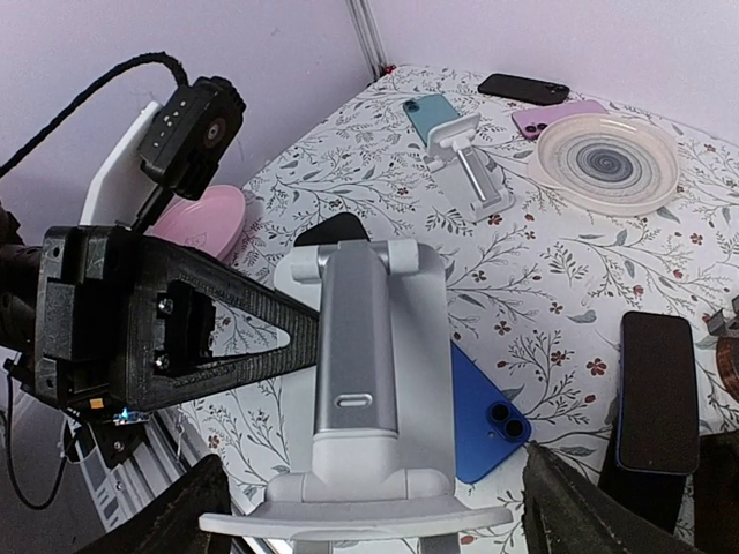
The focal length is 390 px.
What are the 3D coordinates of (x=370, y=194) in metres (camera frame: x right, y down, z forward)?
(-0.002, -0.104, 0.504)

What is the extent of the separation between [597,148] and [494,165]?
0.140 metres

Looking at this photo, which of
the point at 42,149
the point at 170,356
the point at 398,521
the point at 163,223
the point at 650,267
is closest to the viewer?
the point at 398,521

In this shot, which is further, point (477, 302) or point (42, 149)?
point (42, 149)

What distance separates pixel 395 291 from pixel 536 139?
0.443 m

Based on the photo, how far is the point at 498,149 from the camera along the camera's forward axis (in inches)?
19.35

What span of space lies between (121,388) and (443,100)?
61.2 centimetres

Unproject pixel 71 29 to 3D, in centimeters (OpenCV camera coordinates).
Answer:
(-41.3, -33.7, 35.7)

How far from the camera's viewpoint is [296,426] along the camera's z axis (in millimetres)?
141

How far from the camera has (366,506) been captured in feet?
0.243

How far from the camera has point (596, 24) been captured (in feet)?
1.397

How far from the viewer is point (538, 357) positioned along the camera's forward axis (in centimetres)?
31.2

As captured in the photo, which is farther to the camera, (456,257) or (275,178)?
(275,178)

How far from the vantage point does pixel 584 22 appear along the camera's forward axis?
43.6 cm

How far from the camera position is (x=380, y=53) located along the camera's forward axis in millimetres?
762

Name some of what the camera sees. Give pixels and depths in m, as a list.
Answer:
- pink dish (209, 221): 0.570 m
- dark phone (658, 394): 0.242 m

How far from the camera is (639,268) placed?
12.94 inches

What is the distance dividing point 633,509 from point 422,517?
0.864ft
